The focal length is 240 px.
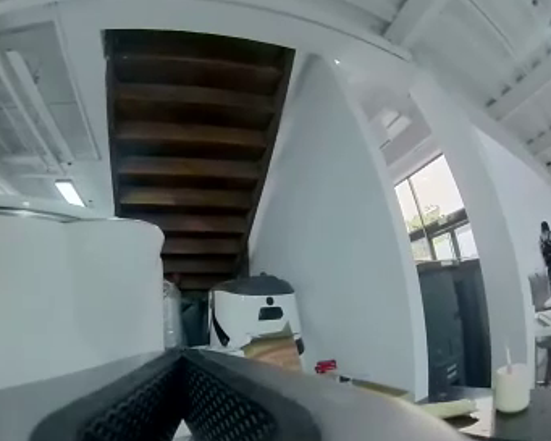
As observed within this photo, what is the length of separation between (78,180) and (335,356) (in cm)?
318.9

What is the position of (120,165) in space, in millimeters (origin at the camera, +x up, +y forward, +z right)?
(459, 1613, -1167)

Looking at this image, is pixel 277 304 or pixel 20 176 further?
pixel 20 176

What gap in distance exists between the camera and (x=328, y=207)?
5.161ft

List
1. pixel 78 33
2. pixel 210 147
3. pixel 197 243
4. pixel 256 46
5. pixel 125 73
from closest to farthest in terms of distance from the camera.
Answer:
1. pixel 78 33
2. pixel 125 73
3. pixel 256 46
4. pixel 210 147
5. pixel 197 243

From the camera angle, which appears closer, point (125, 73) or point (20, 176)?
point (125, 73)

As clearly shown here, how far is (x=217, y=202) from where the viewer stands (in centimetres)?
212.1

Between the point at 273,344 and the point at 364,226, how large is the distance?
76.1cm

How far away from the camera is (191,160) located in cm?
188.2

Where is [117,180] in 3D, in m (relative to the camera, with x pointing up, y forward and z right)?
(0.346, 1.628, -1.210)

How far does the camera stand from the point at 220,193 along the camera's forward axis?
215.6cm

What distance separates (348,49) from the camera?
156.0cm

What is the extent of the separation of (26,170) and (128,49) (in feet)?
6.359

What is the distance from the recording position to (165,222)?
2.088m

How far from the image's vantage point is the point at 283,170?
2.114m

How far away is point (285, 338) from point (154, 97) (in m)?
1.734

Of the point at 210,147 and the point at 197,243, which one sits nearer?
the point at 210,147

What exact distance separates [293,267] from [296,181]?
0.642 meters

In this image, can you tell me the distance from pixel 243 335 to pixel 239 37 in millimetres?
1703

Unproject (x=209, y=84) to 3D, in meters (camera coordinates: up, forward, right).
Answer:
(0.997, 1.630, -0.419)

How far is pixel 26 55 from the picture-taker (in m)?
0.968

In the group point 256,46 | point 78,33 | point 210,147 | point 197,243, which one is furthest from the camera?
point 197,243

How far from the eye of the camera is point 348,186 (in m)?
1.427
